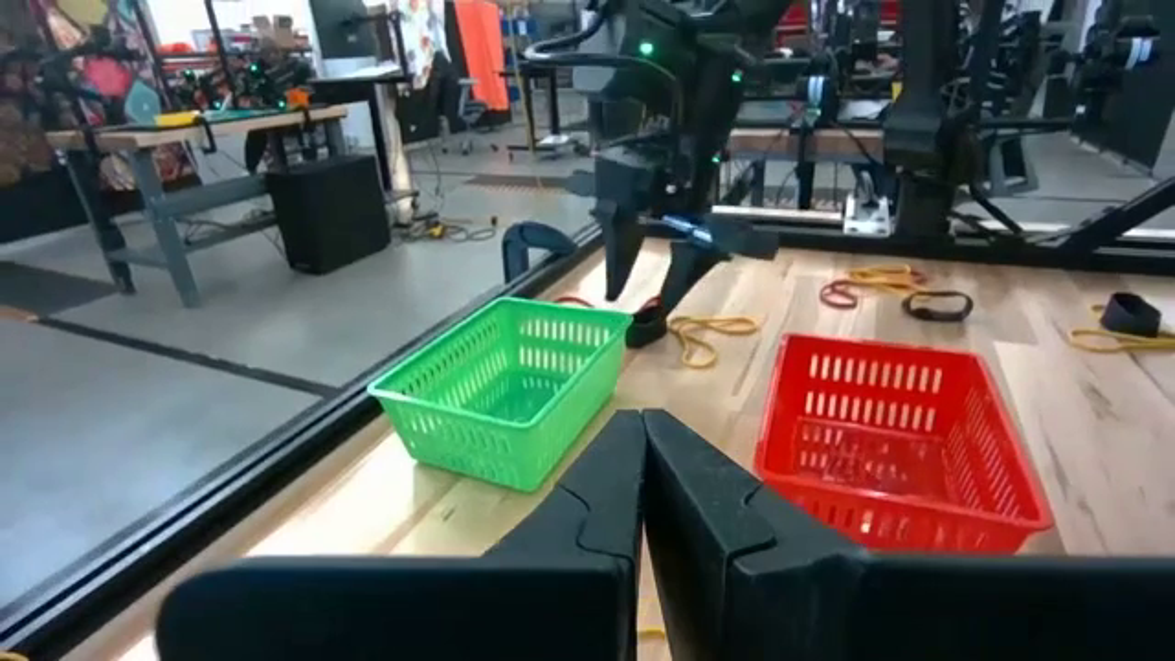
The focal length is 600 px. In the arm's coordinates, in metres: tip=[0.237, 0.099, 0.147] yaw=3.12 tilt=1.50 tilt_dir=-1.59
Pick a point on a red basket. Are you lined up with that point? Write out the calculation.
Red basket: pixel (887, 450)
Going straight down, the gripper lands: below the image
Gap right in the image ≈ 0.157 m
Gap up in the image ≈ 0.206 m
Image right, in the arm's axes = (cos(yaw), sin(yaw)) = (cos(3.12), sin(3.12)) = (-1.000, 0.022)
Image up, in the arm's axes = (-sin(yaw), cos(yaw)) = (-0.022, -1.000)
Move = gap right * image right + gap up * image up = 0.157 * (-1.000, 0.022) + 0.206 * (-0.022, -1.000) = (-0.162, -0.203) m
Goal = tip + move = (0.237, 0.099) + (-0.162, -0.203) = (0.075, -0.104) m
Length of the move = sqrt((-0.162)^2 + (-0.203)^2) = 0.260 m
Lined up (within 0.02 m)? 0.260 >= 0.02, so no
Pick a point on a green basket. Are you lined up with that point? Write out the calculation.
Green basket: pixel (491, 401)
Going straight down, the gripper lands: below the image
Gap right in the image ≈ -0.095 m
Gap up in the image ≈ 0.285 m
Image right, in the arm's axes = (cos(yaw), sin(yaw)) = (cos(3.12), sin(3.12)) = (-1.000, 0.022)
Image up, in the arm's axes = (-sin(yaw), cos(yaw)) = (-0.022, -1.000)
Move = gap right * image right + gap up * image up = -0.095 * (-1.000, 0.022) + 0.285 * (-0.022, -1.000) = (0.089, -0.287) m
Goal = tip + move = (0.237, 0.099) + (0.089, -0.287) = (0.326, -0.188) m
Length of the move = sqrt(0.089^2 + (-0.287)^2) = 0.300 m
Lined up (within 0.02 m)? 0.300 >= 0.02, so no
